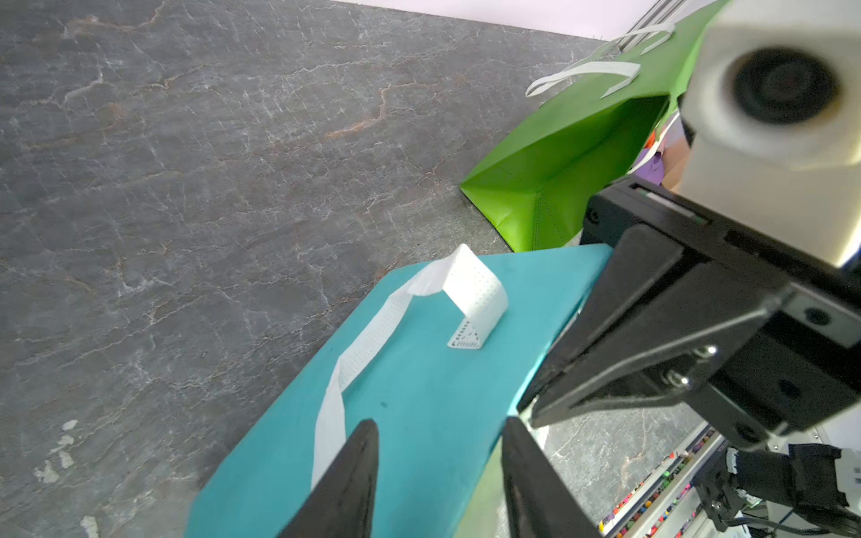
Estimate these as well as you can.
Question: Distance from the end of the fingers to the green bag at (572, 148), please. In cm, please. Format: JSON
Answer: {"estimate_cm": 29.8}

